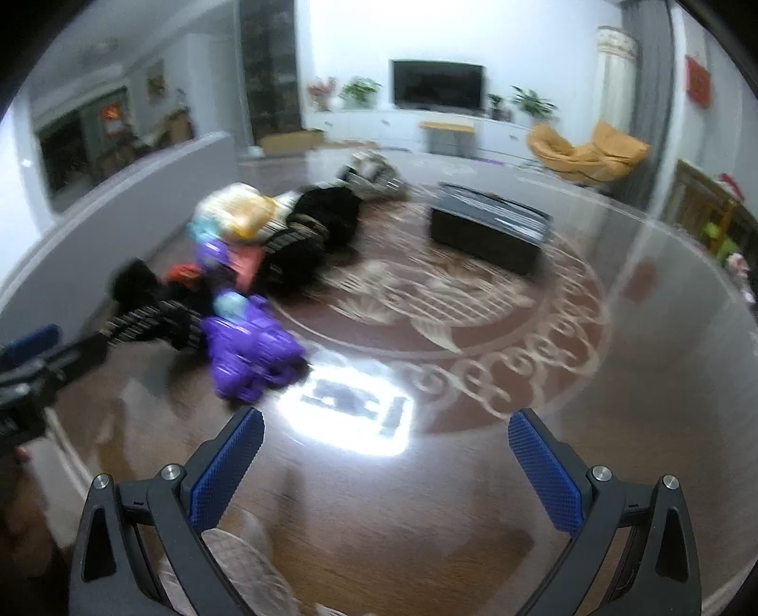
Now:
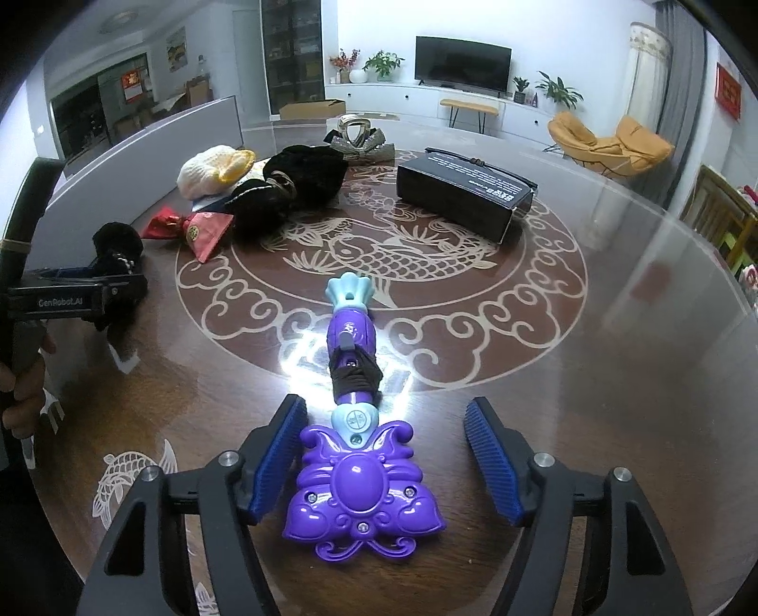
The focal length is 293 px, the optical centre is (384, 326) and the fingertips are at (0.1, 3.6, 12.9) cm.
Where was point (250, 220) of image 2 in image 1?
[294, 270]
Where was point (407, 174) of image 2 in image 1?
[436, 214]
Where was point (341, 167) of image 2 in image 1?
[357, 205]
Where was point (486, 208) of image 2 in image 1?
[515, 246]
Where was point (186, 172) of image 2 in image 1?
[204, 219]
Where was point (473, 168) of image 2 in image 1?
[492, 203]
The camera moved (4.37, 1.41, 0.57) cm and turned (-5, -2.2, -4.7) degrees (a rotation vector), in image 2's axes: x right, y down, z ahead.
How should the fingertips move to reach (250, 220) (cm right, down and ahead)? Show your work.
Same point in image 1: (294, 270)
Lens distortion: too large to triangulate
Depth by eye ≈ 18.4 cm
Right of the camera ≈ -9.6 cm
Down from the camera ≈ -7.6 cm
From the fingertips = (right, down, depth) - fingertips = (-9.6, -7.6, 18.4) - (0.1, 3.6, 12.9) = (-9.7, -11.2, 5.5) cm
Would the fingertips close on that exact spot? no
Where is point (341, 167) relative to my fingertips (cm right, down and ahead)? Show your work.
Same point in image 1: (357, 205)
Lens distortion: too large to triangulate
Depth by eye ≈ 21.8 cm
Right of the camera ≈ -3.6 cm
Down from the camera ≈ -13.4 cm
From the fingertips = (right, down, depth) - fingertips = (-3.6, -13.4, 21.8) - (0.1, 3.6, 12.9) = (-3.7, -17.0, 8.9) cm
Would the fingertips close on that exact spot? no
